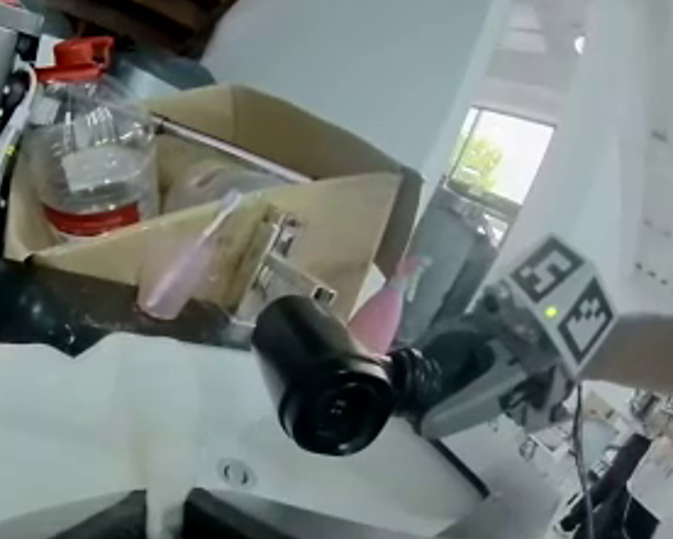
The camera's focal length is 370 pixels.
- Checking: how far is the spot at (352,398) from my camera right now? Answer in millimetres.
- 214 mm.
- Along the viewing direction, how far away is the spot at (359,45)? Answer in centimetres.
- 134.8 cm.
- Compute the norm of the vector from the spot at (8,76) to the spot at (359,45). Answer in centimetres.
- 127.3 cm.
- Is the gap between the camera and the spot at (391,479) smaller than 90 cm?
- Yes.
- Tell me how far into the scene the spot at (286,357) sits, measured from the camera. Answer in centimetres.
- 22.0 cm.
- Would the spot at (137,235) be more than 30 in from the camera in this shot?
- No.
